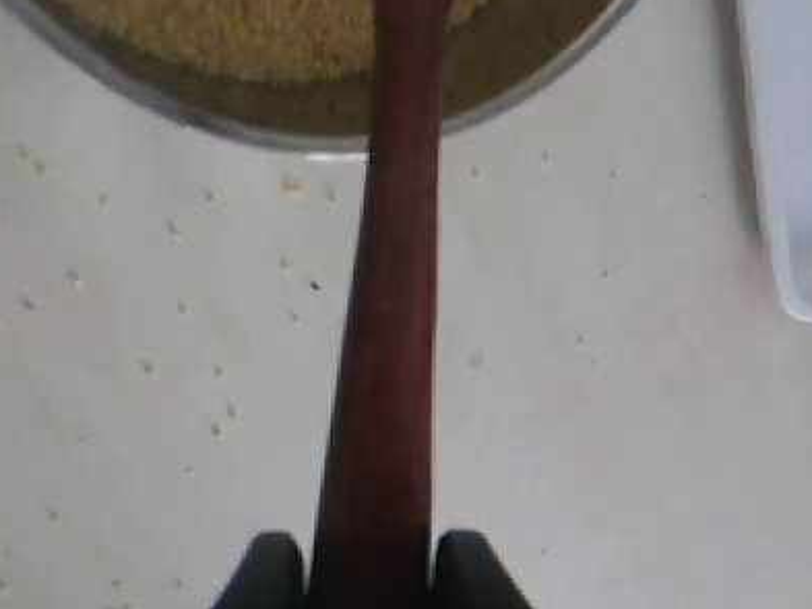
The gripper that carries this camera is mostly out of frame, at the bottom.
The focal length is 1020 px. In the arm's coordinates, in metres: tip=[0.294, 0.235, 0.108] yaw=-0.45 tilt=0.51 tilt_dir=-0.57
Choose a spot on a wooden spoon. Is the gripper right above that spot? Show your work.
Wooden spoon: at (372, 523)
Going straight down, the gripper lands at: (95, 290)
Gap right in the image: about -0.004 m
Gap up in the image: about 0.017 m, after correcting for the viewing angle (in raw pixels, the point is below the landing spot)
Image right, in the arm's axes = (cos(yaw), sin(yaw)) = (cos(-0.45), sin(-0.45)) = (0.900, -0.435)
Image up, in the arm's axes = (-sin(yaw), cos(yaw)) = (0.435, 0.900)
Move = gap right * image right + gap up * image up = -0.004 * (0.900, -0.435) + 0.017 * (0.435, 0.900) = (0.004, 0.017) m
New position = tip + move = (0.294, 0.235) + (0.004, 0.017) = (0.298, 0.252) m
Length of the move = sqrt(0.004^2 + 0.017^2) = 0.017 m
Lined up (within 0.02 m)? 0.017 < 0.02, so yes
